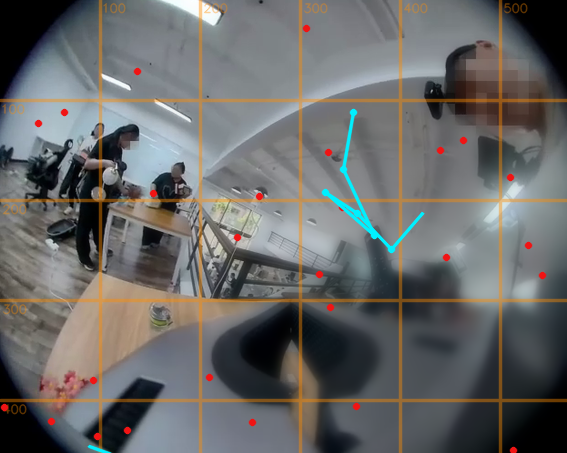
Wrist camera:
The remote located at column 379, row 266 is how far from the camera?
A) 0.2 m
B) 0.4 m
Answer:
A) 0.2 m
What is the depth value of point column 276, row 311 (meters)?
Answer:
0.1 m
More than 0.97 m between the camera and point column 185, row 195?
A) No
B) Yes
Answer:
B) Yes
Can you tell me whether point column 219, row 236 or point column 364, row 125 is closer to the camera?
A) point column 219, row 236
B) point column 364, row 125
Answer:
A) point column 219, row 236
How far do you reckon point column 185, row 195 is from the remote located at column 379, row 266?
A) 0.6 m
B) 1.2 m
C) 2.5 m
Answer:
C) 2.5 m
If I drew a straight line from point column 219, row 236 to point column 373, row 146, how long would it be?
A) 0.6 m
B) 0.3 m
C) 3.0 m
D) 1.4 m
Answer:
C) 3.0 m
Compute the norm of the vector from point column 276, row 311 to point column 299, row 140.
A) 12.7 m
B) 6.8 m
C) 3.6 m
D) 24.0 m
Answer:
C) 3.6 m
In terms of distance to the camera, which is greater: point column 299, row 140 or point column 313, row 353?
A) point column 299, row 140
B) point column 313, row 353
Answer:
A) point column 299, row 140
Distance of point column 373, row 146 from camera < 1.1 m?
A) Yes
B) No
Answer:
B) No
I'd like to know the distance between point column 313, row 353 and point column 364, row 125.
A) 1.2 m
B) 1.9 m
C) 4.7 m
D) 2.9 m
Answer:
D) 2.9 m
